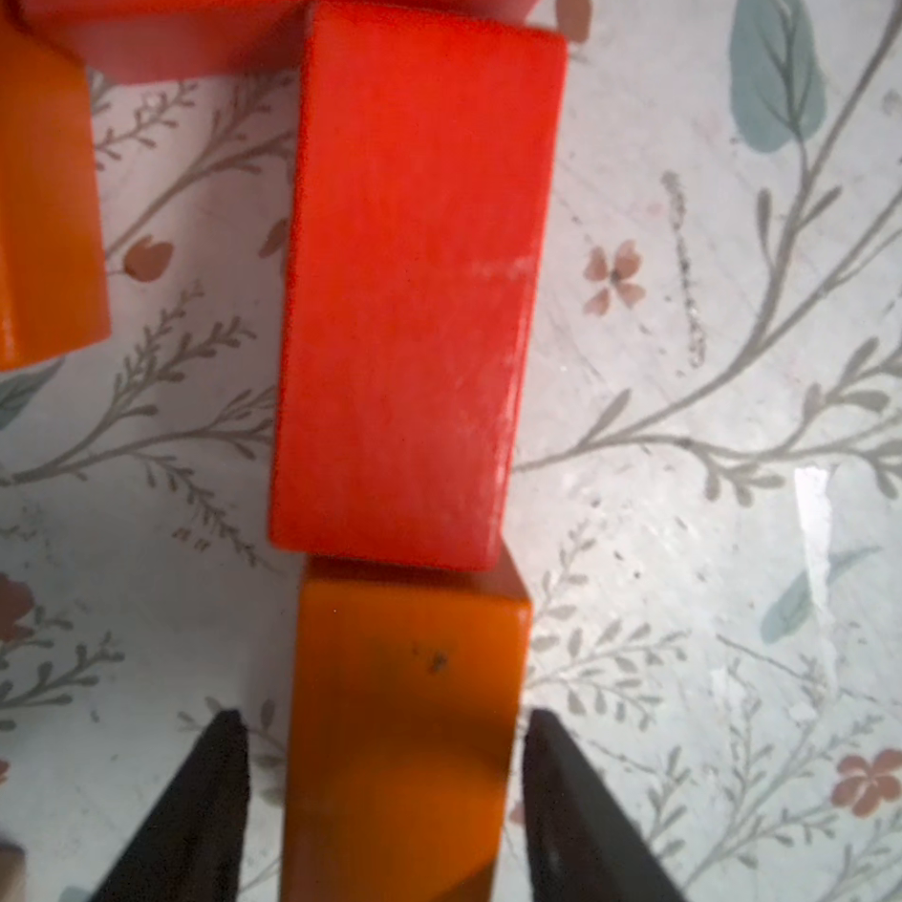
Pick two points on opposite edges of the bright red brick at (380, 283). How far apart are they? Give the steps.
Actual size ≈ 2.8 cm
Opposite edges: (288, 271), (532, 303)
Size in the image = √((532 − 288)² + (303 − 271)²) = 246 px
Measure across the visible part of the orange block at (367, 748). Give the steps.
Actual size ≈ 2.7 cm
Opposite edges: (290, 743), (510, 759)
Size in the image = √((510 − 290)² + (759 − 743)²) = 221 px
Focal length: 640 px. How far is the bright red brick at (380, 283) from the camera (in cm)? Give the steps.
Depth = focal length × actual size / size in the image = 640 × 2.8 / 246 = 7.3 cm
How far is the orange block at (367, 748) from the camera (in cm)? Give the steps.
Depth = focal length × actual size / size in the image = 640 × 2.7 / 221 = 7.8 cm
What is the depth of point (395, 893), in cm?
8.3
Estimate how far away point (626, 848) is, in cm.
6.8
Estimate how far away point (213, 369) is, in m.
0.104
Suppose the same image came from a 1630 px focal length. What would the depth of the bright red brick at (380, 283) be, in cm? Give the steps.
Depth = focal length × actual size / size in the image = 1630 × 2.8 / 246 = 18.6 cm
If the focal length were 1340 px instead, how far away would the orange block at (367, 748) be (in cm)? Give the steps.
Depth = focal length × actual size / size in the image = 1340 × 2.7 / 221 = 16.4 cm
